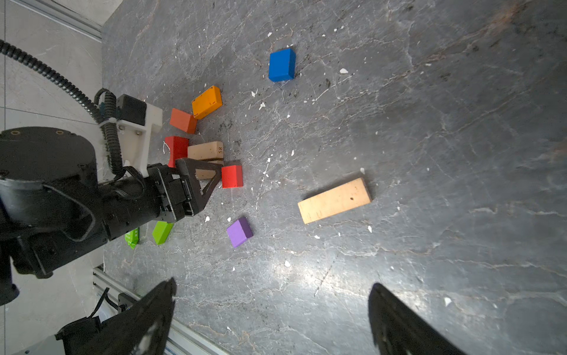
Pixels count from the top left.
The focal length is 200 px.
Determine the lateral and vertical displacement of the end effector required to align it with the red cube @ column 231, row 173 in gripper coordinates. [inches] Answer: Left by 2.2 in and down by 1.5 in.
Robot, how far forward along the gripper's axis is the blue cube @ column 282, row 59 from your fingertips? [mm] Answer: Approximately 218 mm.
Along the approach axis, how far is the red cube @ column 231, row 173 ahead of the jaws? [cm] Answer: Approximately 20.3 cm.
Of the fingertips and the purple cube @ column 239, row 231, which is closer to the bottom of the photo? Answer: The fingertips.
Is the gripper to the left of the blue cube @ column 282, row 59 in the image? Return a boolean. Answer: True
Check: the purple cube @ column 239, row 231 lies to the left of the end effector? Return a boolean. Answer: True
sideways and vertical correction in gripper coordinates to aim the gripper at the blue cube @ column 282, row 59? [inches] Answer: Right by 0.7 in and up by 3.9 in.
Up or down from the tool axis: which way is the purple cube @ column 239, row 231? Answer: Down.
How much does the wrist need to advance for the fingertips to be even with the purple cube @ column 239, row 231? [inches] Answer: Approximately 6.3 in.
